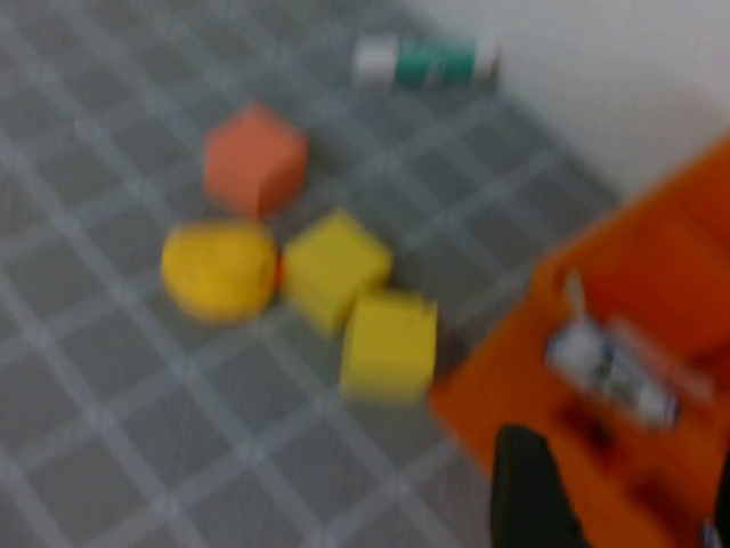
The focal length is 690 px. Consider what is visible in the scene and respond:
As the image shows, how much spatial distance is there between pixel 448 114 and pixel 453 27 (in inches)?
2.69

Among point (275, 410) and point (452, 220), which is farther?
point (452, 220)

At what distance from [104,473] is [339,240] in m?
0.134

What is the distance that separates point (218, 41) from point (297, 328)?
17.6 centimetres

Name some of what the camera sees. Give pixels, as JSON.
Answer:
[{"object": "white label", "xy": [605, 365]}]

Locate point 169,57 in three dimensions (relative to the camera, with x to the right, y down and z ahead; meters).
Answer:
(-0.103, -0.123, 0.371)

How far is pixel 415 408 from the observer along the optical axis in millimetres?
305

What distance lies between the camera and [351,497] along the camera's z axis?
282mm

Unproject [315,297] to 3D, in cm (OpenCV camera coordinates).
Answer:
(-2.1, 0.4, 30.2)

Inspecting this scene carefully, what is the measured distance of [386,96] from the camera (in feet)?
1.265

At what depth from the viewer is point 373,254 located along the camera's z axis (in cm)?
31.0

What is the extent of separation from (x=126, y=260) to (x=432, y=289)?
0.143 m

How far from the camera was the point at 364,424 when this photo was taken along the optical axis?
11.64 inches

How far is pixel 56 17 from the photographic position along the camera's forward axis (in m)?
0.370

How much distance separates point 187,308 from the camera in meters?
0.307

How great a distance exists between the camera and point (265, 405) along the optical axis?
29.2 centimetres

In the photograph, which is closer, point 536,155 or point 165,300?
point 165,300
